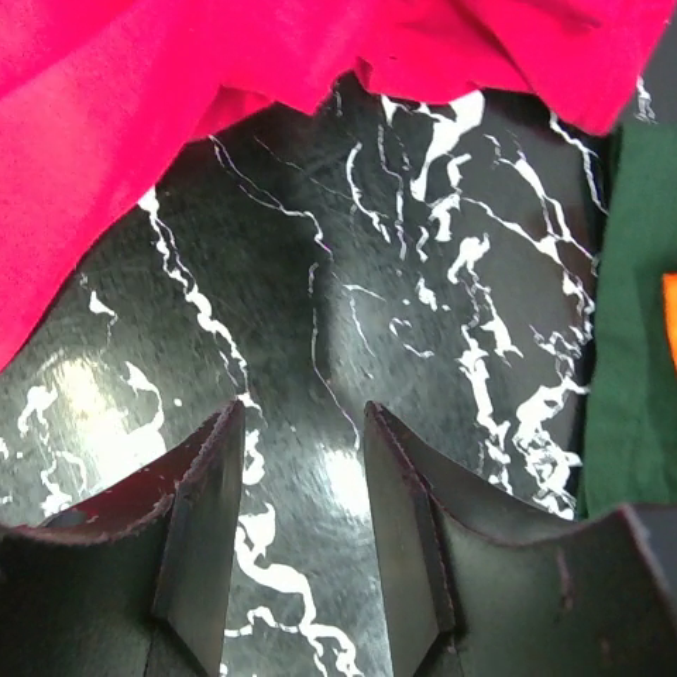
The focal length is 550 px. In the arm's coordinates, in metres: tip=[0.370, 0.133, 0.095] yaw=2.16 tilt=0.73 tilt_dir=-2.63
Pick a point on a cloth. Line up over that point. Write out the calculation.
Cloth: pixel (17, 120)
Going straight down, the gripper lands at: (290, 362)
Gap right in the image ≈ -0.099 m
Gap up in the image ≈ 0.094 m
Image right, in the arm's axes = (cos(yaw), sin(yaw)) = (cos(2.16), sin(2.16)) = (-0.556, 0.831)
Image up, in the arm's axes = (-sin(yaw), cos(yaw)) = (-0.831, -0.556)
Move = gap right · image right + gap up · image up = -0.099 · (-0.556, 0.831) + 0.094 · (-0.831, -0.556) = (-0.023, -0.135) m
Goal = tip + move = (0.370, 0.133) + (-0.023, -0.135) = (0.347, -0.002) m
Length of the move = √((-0.023)² + (-0.135)²) = 0.137 m
Lined up before moving (within 0.02 m)? 0.137 ≥ 0.02, so no
